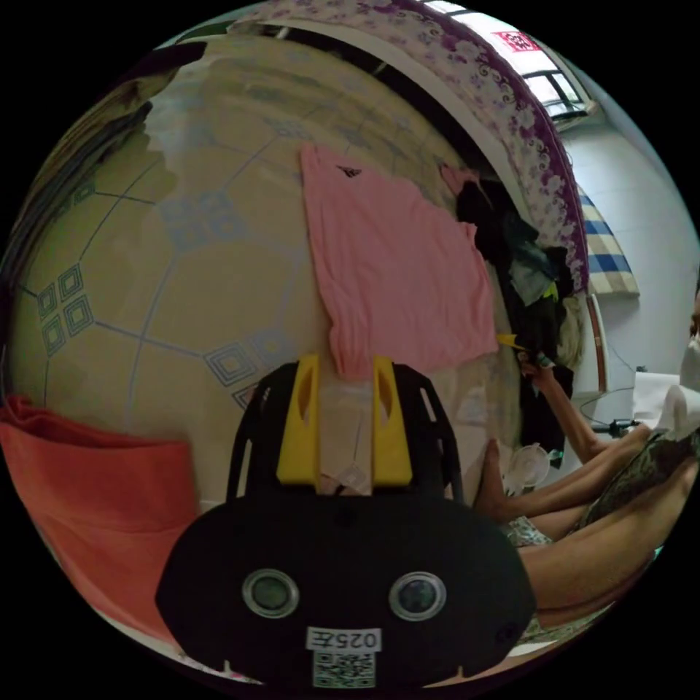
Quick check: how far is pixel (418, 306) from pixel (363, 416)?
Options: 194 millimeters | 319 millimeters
194 millimeters
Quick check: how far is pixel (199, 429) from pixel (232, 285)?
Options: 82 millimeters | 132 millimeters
132 millimeters
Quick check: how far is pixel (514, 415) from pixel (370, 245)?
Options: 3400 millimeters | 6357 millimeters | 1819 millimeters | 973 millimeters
973 millimeters
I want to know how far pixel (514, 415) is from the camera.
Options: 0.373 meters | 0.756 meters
0.756 meters
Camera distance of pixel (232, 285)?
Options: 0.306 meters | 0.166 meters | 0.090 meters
0.166 meters
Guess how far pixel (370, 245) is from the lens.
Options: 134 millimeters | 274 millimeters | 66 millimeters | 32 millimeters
274 millimeters
